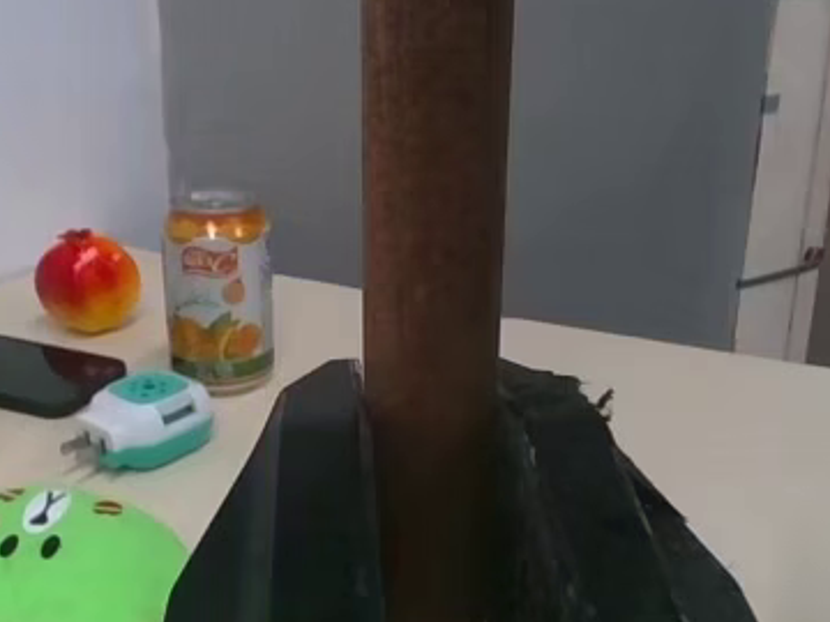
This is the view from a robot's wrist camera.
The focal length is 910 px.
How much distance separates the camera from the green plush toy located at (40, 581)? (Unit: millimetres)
It's roughly 315 mm from the lens.
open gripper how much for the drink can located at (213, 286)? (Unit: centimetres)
Roughly 6 cm.
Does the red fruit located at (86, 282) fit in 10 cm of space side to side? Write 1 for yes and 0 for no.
1
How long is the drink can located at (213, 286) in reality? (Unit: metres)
Best guess, 0.12 m.
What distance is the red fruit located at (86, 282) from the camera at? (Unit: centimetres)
63 cm.
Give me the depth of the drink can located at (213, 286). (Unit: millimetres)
529 mm.
